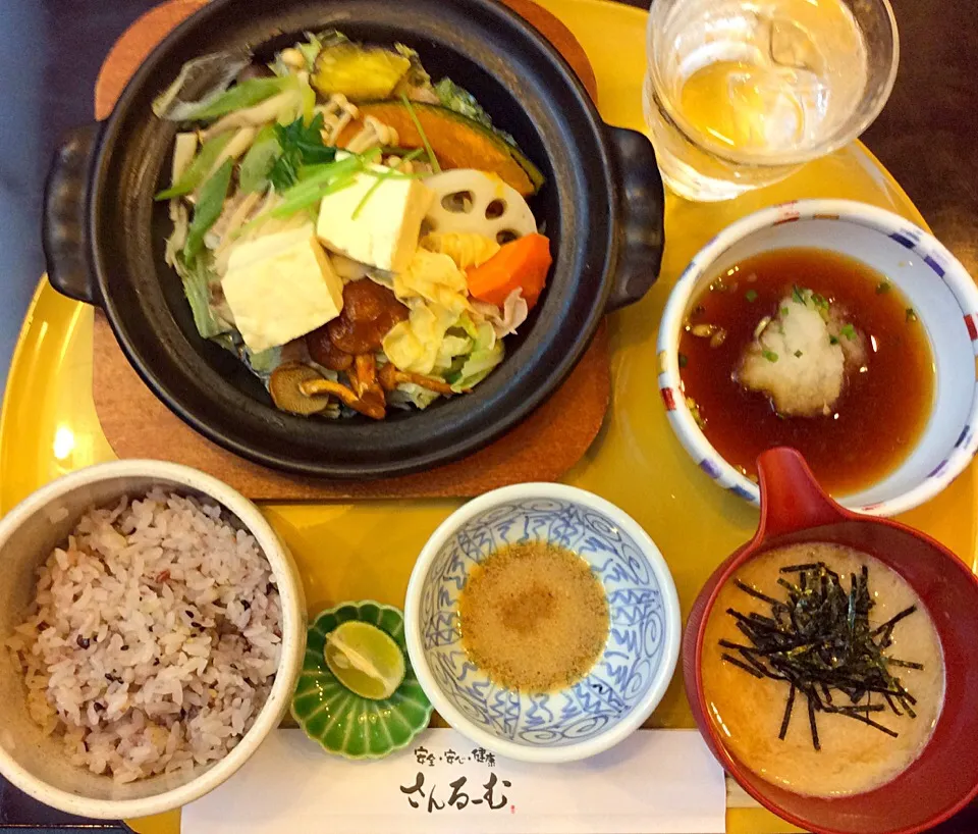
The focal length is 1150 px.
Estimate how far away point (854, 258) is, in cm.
44.8
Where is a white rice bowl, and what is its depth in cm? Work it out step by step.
Pixel: (151, 637)
Opposite edges: (96, 772), (206, 503)
Span in the image = √((206 − 96)² + (772 − 503)²) = 291 px
Real span ≈ 10.1 cm
Depth = focal length × real span / span in the image = 1150 × 10.1 / 291 = 39.9 cm
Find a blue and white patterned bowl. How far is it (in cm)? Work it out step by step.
Pixel: (612, 671)
Opposite edges: (476, 500), (612, 744)
Span in the image = √((612 − 476)² + (744 − 500)²) = 279 px
Real span ≈ 10.1 cm
Depth = focal length × real span / span in the image = 1150 × 10.1 / 279 = 41.6 cm
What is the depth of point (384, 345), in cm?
42.6
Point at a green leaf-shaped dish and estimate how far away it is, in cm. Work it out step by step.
Pixel: (349, 709)
Opposite edges: (337, 607), (374, 758)
Span in the image = √((374 − 337)² + (758 − 607)²) = 155 px
Real span ≈ 5.7 cm
Depth = focal length × real span / span in the image = 1150 × 5.7 / 155 = 42.3 cm
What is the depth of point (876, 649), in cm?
40.4
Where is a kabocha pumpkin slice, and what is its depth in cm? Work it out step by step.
Pixel: (451, 142)
Opposite edges: (360, 107), (541, 174)
Span in the image = √((541 − 360)² + (174 − 107)²) = 193 px
Real span ≈ 7.3 cm
Depth = focal length × real span / span in the image = 1150 × 7.3 / 193 = 43.5 cm
